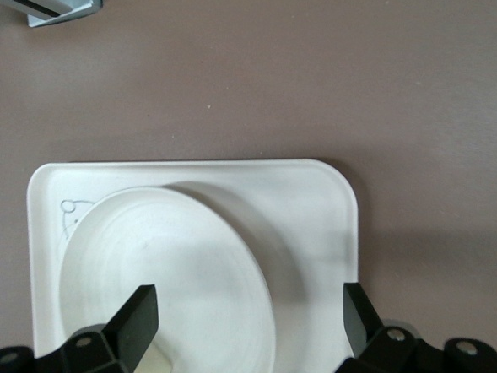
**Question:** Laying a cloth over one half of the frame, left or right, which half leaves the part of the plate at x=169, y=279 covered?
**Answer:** Left.

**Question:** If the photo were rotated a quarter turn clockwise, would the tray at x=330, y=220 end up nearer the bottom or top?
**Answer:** Bottom.

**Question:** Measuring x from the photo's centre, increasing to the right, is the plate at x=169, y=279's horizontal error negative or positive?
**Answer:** Negative.

